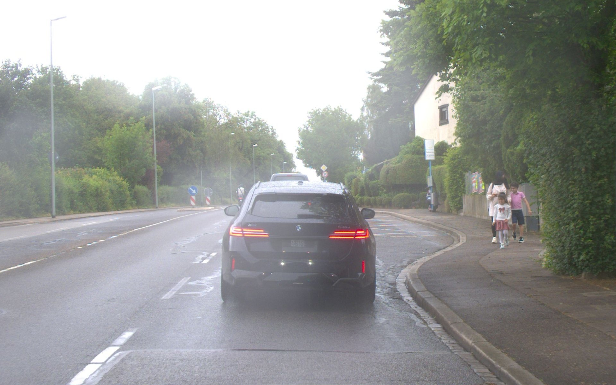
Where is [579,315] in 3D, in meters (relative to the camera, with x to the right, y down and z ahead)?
(2.86, 1.31, 11.47)

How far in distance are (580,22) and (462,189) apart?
1162 inches

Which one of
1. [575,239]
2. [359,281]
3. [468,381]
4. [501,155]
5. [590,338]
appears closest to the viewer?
[468,381]

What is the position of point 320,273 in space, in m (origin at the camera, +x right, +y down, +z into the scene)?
(0.16, 0.94, 12.25)

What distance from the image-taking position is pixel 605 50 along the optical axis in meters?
15.6

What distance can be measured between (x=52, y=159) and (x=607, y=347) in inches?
2166

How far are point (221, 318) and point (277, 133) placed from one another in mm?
2146

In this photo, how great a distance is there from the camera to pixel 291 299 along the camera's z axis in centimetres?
1229

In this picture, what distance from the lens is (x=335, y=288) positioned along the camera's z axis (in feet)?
40.3

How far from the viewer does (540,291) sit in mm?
13889

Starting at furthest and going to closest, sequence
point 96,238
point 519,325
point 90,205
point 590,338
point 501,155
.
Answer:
point 90,205 > point 501,155 > point 96,238 > point 519,325 > point 590,338

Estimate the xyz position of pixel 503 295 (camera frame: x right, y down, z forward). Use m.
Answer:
(2.45, 1.31, 13.66)

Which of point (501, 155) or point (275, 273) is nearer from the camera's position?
point (275, 273)

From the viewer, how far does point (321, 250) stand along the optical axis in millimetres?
12311

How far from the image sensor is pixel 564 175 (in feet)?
48.9

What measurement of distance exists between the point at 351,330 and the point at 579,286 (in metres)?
3.70

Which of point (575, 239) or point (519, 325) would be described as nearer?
point (519, 325)

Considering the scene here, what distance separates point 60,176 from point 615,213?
50.7 meters

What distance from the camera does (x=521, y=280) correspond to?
1528cm

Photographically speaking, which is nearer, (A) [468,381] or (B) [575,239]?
(A) [468,381]

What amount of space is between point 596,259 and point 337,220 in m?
4.06

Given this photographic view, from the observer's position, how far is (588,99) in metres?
15.7

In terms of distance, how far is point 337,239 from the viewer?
12.3 m
